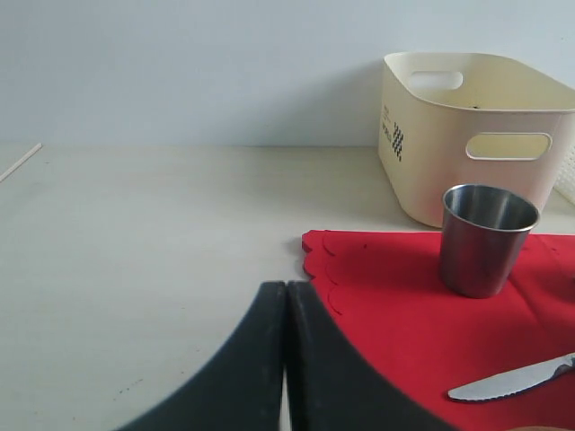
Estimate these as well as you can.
Q1. Swiping the cup toward the gripper: right or left, from the camera's view?
A1. left

Q2. Does the right half of the photo contain less or more of the cup than the left half?
A2. more

